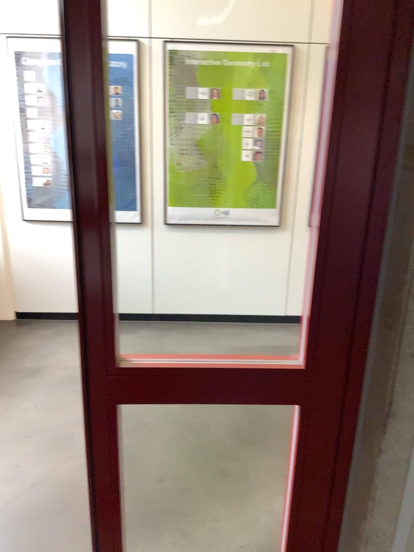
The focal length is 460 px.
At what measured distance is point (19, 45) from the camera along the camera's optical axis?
10.5 feet

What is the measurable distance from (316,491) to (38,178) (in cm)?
306

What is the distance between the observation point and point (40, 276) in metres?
3.71

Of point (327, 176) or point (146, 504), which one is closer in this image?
point (327, 176)

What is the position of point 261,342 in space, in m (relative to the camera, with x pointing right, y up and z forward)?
(0.44, -0.58, 3.67)

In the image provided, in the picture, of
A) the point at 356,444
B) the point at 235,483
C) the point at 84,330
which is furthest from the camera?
the point at 235,483

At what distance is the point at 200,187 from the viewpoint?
3531mm

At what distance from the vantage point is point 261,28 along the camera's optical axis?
3.22 metres

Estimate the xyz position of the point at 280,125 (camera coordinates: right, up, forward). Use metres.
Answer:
(0.55, 1.08, 3.43)

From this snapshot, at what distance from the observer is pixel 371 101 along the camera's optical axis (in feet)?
2.73

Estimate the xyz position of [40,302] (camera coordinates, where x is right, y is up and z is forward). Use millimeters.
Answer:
(-1351, -261, 3771)

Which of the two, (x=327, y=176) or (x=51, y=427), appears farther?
(x=51, y=427)

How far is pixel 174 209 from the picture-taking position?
11.5 ft

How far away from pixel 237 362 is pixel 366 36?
67 centimetres

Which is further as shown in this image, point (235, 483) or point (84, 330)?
point (235, 483)

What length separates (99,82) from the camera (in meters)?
0.81

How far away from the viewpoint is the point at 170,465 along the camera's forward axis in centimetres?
224

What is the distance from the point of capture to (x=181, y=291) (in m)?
3.78

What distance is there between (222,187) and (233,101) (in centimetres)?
62

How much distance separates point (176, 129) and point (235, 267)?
46.1 inches

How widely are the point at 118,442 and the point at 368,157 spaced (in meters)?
1.92

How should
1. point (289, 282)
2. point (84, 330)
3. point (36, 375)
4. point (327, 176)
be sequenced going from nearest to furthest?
point (327, 176) → point (84, 330) → point (36, 375) → point (289, 282)

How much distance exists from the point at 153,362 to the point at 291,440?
0.37m
